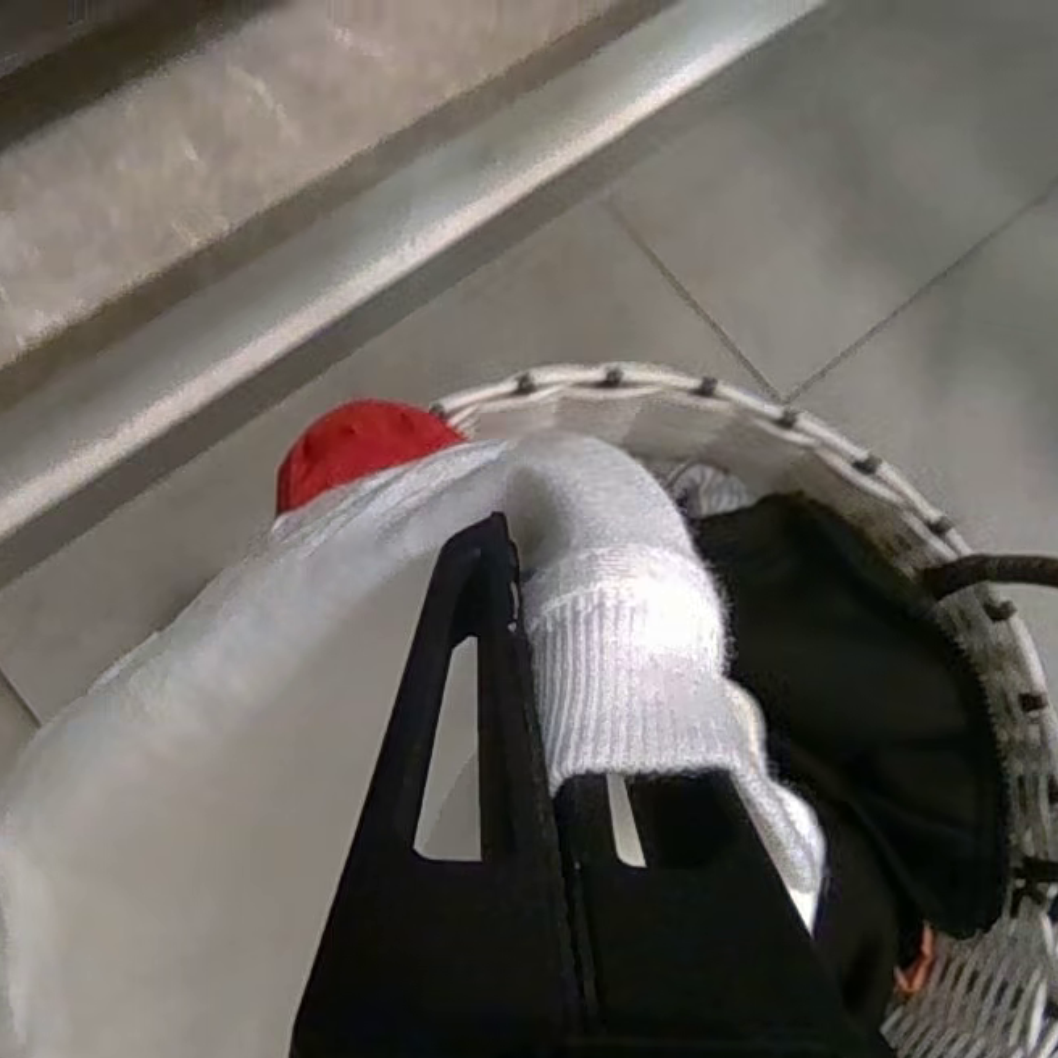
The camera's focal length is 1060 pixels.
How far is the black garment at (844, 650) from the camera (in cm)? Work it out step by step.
Real size ≈ 19.8 cm
Edges: (789, 495), (946, 932)
Size in pixels = √((946 − 789)² + (932 − 495)²) = 464 px
Depth = focal length × real size ÷ size in pixels = 1060 × 19.8 ÷ 464 = 45.2 cm
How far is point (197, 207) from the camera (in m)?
0.505
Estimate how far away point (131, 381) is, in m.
0.638
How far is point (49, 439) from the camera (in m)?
0.629
